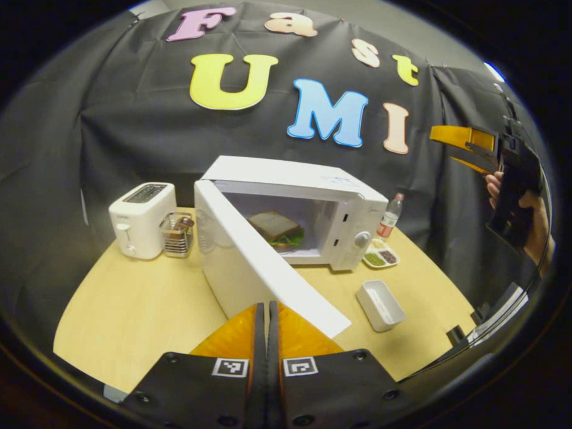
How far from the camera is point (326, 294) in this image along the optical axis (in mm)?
485

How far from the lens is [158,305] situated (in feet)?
1.10

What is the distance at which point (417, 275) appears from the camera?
60.0 cm

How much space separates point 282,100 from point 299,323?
0.84 m

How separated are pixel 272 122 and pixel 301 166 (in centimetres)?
28.8

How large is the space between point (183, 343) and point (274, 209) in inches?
21.10

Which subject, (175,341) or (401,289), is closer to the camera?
(175,341)

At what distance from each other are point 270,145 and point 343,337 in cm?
78.7

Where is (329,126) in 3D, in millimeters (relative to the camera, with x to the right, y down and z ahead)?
(203, -445, 783)

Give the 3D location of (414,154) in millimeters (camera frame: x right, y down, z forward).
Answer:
(752, -384, 904)

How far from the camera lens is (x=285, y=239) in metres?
0.59

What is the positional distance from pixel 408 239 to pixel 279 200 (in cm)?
69.0

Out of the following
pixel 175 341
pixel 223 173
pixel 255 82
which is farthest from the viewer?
pixel 255 82

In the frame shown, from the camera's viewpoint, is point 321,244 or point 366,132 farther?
point 366,132

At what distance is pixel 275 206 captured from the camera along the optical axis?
67.4 centimetres

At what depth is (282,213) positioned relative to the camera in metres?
0.67

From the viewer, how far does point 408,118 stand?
0.82 meters

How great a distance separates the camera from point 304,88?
0.68 meters

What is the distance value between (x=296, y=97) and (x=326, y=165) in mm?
377

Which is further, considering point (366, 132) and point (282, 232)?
point (366, 132)

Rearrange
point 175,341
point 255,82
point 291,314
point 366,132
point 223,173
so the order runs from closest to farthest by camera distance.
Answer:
point 291,314, point 175,341, point 223,173, point 255,82, point 366,132

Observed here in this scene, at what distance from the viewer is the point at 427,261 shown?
693mm

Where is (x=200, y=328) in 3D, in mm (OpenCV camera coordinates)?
(-173, 275, 321)
